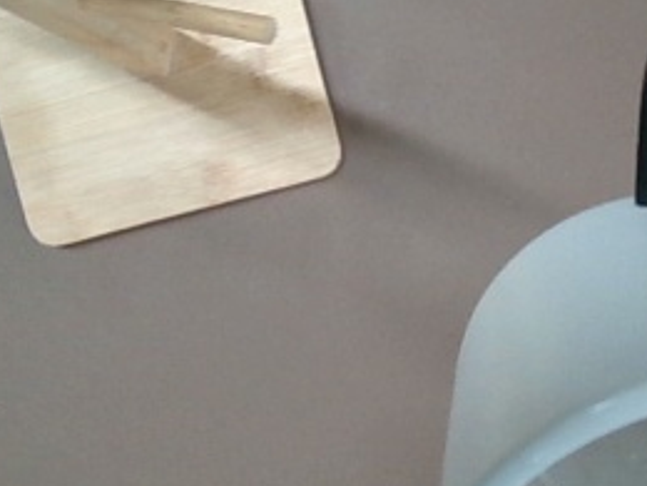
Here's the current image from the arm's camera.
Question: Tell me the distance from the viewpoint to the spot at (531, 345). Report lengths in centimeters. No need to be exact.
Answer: approx. 15 centimeters

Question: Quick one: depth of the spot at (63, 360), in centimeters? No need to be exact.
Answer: approx. 52 centimeters

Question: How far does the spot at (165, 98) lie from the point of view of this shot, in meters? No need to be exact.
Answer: approx. 0.50 meters

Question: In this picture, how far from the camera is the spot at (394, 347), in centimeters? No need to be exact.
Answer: approx. 50 centimeters

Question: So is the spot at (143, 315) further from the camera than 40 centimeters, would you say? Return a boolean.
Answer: true

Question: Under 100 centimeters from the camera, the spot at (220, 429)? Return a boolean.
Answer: true

